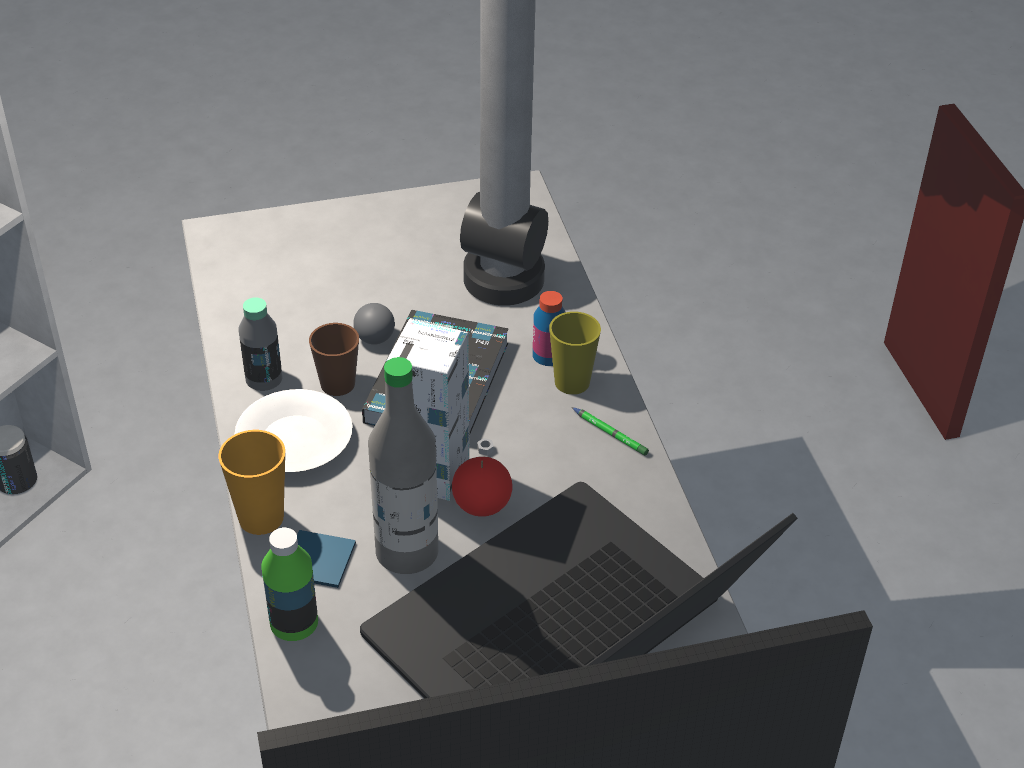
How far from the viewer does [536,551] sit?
74.80 inches

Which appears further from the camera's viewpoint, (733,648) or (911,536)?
(911,536)

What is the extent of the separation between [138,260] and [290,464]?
1.815 metres

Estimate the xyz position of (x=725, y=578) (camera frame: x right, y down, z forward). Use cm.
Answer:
(22.7, 20.7, 169.3)

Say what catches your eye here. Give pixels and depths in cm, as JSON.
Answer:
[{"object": "bottle", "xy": [259, 346], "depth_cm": 205.8}, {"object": "ball", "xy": [374, 323], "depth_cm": 214.2}]

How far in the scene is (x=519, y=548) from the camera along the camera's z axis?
74.92 inches

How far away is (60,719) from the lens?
2761 millimetres

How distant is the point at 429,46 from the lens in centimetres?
436.5

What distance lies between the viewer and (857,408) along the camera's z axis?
3.350 m

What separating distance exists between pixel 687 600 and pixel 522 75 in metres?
0.756

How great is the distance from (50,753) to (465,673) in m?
1.234

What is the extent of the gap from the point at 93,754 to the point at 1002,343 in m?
2.093

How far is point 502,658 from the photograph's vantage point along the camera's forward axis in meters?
1.784

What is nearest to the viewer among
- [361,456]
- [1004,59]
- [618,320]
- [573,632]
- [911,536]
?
[573,632]

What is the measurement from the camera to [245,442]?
6.245ft

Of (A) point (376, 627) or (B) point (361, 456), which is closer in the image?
(A) point (376, 627)

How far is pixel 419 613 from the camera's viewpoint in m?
1.830

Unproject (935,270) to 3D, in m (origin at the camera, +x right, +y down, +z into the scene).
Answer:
(0.853, -0.228, 3.199)
